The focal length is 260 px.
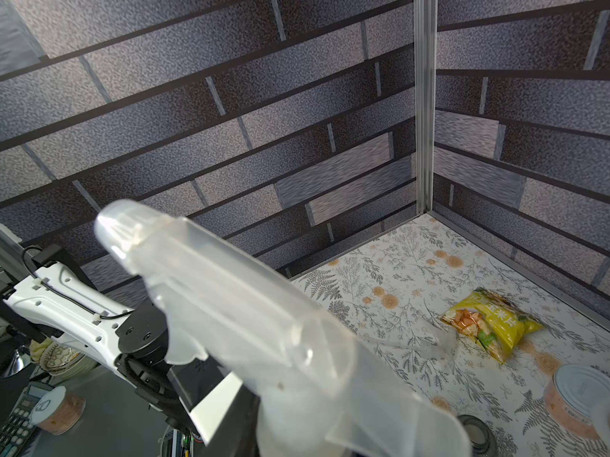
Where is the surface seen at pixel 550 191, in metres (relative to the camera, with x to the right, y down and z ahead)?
(0.491, -0.069, 0.512)

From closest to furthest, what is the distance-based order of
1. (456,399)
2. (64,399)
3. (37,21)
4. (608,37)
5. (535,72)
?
(456,399) → (608,37) → (37,21) → (535,72) → (64,399)

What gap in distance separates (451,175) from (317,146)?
1.306ft

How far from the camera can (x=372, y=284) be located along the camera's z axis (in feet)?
2.225

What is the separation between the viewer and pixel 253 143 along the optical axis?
604 millimetres

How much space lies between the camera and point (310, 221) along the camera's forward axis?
2.494ft

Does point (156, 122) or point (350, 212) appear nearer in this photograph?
point (156, 122)

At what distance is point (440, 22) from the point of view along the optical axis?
58.5 cm

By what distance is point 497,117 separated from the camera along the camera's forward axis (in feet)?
1.804

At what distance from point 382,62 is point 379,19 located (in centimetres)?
8.0

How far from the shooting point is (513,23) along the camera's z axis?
460 mm

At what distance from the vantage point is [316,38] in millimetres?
550

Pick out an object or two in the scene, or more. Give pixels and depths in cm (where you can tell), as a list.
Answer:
- pinkish tin can (577, 395): 36.3 cm
- nozzle (236, 316)

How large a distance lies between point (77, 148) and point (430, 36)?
2.609 feet

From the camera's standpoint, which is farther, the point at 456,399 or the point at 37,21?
the point at 37,21

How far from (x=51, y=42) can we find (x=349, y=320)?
29.38 inches

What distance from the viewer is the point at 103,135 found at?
1.648 ft

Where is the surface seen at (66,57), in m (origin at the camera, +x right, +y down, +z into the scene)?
(-0.406, -0.270, 0.437)
